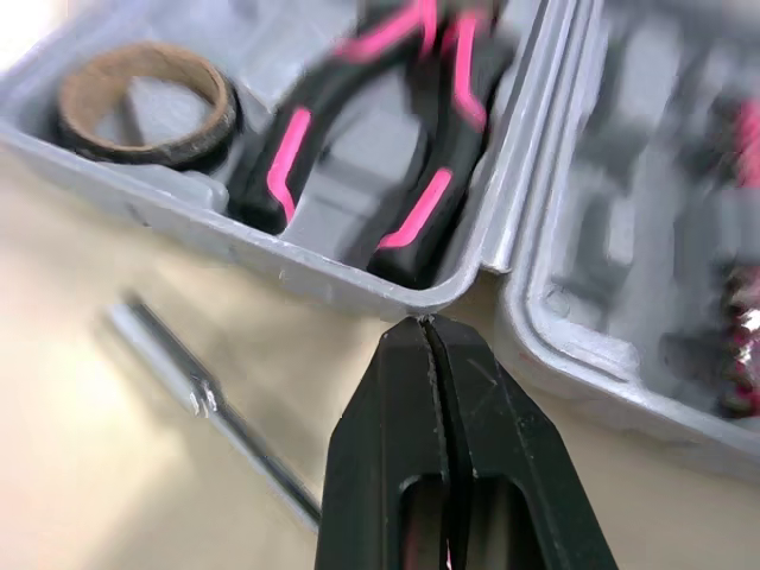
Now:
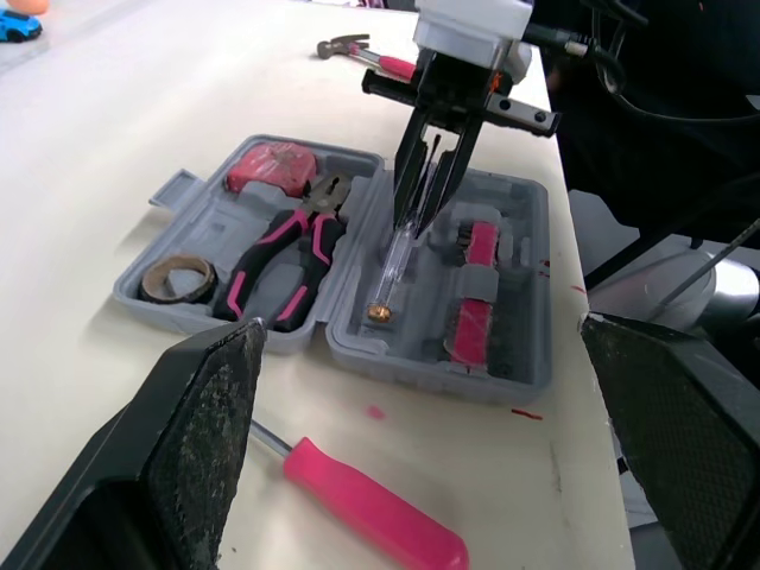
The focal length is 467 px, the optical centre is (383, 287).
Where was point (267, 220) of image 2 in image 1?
[352, 4]
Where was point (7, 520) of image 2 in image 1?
out of view
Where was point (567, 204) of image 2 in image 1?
out of view
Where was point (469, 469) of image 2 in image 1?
out of view
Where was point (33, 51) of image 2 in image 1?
out of view
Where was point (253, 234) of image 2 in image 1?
[320, 29]
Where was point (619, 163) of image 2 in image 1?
out of view
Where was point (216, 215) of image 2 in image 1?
out of view
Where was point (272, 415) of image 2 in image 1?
hidden
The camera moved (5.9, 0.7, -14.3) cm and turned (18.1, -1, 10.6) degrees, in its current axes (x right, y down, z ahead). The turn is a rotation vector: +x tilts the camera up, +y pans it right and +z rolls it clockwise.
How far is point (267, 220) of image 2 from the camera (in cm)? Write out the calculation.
In image 1: (352, 4)
Lens distortion: small
Without the rotation = (352, 4) rotated by (-18.1, 1, -10.6) degrees = (331, 186)
Disparity in x = 331 - 267 = 64 px
Pixels from centre = 331 - 383 = -52 px
Depth = (focal length × move right - pixels from centre × move ahead) / disparity = (467 × 5.9 - (-52) × (-14.3)) / 64 = (2755.3 - 743.6) / 64 = 2011.7 / 64 = 31.4 cm
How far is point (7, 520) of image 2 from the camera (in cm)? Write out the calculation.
In image 1: out of view, so can't triangulate
Estimated depth ≈ 18.9 cm
